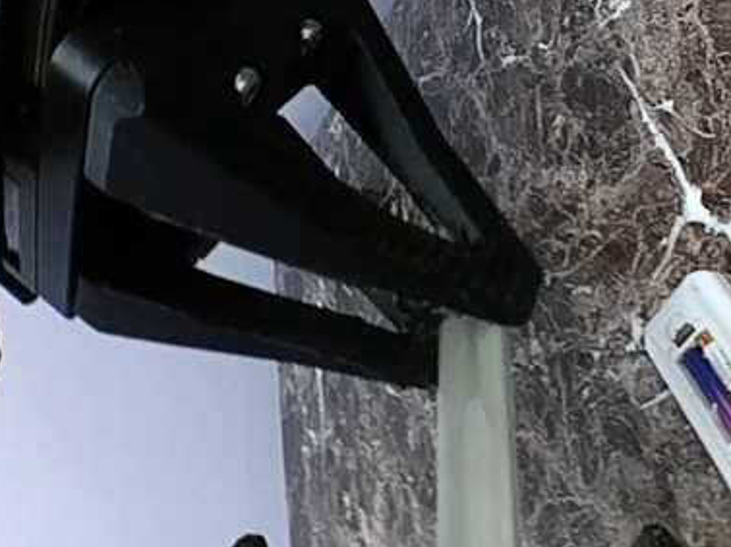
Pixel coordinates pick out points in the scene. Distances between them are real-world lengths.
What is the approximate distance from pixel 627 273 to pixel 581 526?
136 millimetres

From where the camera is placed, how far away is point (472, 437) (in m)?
0.114

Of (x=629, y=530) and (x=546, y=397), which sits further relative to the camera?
(x=546, y=397)

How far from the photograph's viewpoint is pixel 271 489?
2.518ft

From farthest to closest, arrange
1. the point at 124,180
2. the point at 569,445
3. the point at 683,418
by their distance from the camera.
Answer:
the point at 569,445
the point at 683,418
the point at 124,180

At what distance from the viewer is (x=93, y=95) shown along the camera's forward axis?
0.285ft

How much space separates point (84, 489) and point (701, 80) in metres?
0.708

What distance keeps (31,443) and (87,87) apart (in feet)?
2.357

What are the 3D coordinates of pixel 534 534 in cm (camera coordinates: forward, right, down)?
(35.2, 9.3, 15.1)

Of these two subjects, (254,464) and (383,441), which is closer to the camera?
(383,441)

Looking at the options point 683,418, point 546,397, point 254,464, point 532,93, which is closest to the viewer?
point 683,418

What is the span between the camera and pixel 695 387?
24.8 centimetres

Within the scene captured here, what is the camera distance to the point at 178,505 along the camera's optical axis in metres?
0.714

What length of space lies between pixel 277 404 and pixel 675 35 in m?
0.664

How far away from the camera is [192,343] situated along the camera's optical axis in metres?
0.128

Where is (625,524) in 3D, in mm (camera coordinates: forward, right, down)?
(293, 124, 126)

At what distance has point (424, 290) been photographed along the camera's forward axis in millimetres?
111

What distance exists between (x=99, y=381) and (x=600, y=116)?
2.117 feet

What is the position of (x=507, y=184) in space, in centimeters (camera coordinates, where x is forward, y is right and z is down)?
(42.5, 9.3, -5.8)

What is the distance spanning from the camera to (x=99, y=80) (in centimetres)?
8.6

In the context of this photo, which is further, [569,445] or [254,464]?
[254,464]

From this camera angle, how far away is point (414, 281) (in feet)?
0.360
